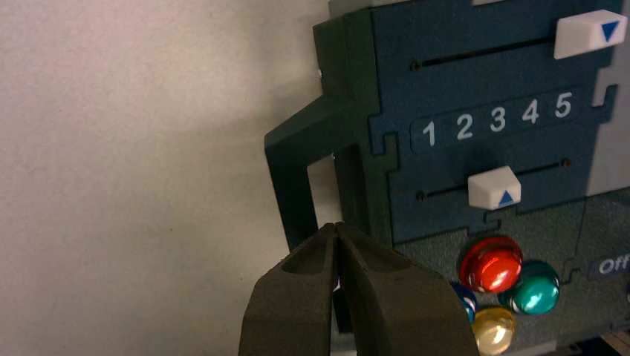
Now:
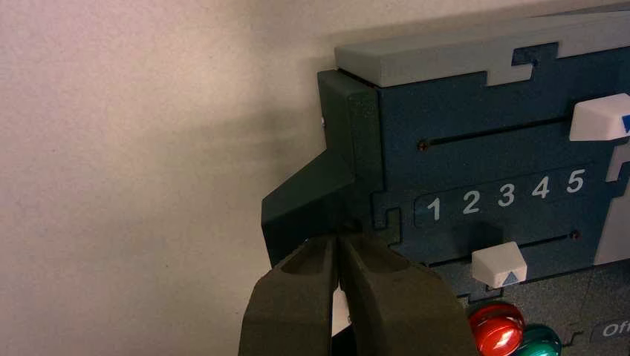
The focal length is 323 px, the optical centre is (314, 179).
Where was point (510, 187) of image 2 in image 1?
[501, 111]
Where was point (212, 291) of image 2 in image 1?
[216, 256]
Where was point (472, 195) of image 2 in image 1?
[465, 119]
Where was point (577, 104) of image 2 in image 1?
[559, 20]
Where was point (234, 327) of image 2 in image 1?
[239, 294]
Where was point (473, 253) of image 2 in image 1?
[469, 178]
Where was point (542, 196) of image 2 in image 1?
[532, 120]
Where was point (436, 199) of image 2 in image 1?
[431, 123]
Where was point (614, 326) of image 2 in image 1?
[610, 262]
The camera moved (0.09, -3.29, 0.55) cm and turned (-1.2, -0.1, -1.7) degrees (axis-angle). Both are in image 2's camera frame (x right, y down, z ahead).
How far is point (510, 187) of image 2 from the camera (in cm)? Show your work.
In image 1: (501, 111)
Lens distortion: small
Corrected for the turn = (501, 111) rotated by (1.2, 0.1, 1.7) degrees = (505, 109)
Shift in y = 109 - 187 = -78 px
Pixels from centre = 109 - 179 = -70 px
Depth = (focal length * move down - pixels from centre * move ahead) / shift = (323 * (-3.29) - (-70) * 0.55) / (-78) = (-1062.67 - (-38.5)) / (-78) = -1024.17 / (-78) = 13.1 cm
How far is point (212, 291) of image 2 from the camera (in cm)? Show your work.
In image 1: (216, 256)
Lens distortion: small
Corrected for the turn = (216, 256) rotated by (1.2, 0.1, 1.7) degrees = (215, 246)
Shift in y = 246 - 291 = -45 px
Pixels from centre = 246 - 179 = 67 px
Depth = (focal length * move down - pixels from centre * move ahead) / shift = (323 * (-3.29) - 67 * 0.55) / (-45) = (-1062.67 - 36.85) / (-45) = -1099.52 / (-45) = 24.4 cm
